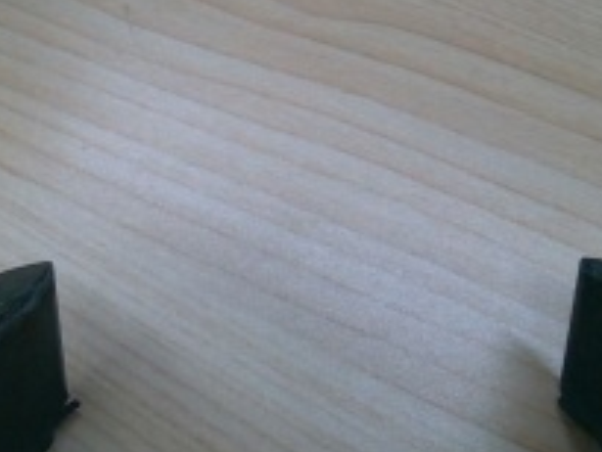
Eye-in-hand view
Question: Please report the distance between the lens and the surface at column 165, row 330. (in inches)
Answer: 4.1 in

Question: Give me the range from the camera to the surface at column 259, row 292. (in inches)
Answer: 4.3 in

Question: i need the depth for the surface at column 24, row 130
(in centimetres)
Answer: 12.4 cm

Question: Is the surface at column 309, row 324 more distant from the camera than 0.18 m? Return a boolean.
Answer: False

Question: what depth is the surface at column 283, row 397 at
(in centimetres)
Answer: 9.9 cm

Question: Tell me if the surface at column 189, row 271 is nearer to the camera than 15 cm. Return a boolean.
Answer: True

